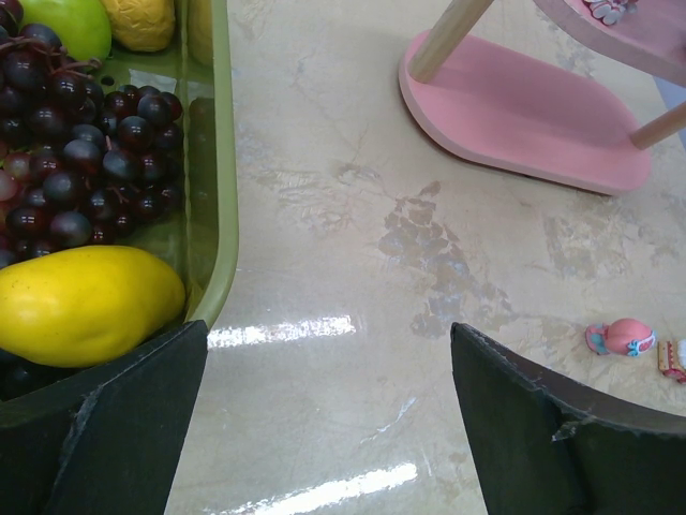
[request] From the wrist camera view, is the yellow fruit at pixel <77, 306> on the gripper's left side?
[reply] yep
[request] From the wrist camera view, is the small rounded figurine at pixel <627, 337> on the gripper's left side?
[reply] nope
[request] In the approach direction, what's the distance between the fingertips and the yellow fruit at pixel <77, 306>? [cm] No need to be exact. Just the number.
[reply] 3
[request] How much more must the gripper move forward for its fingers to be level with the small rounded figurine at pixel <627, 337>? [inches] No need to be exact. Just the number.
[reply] 6
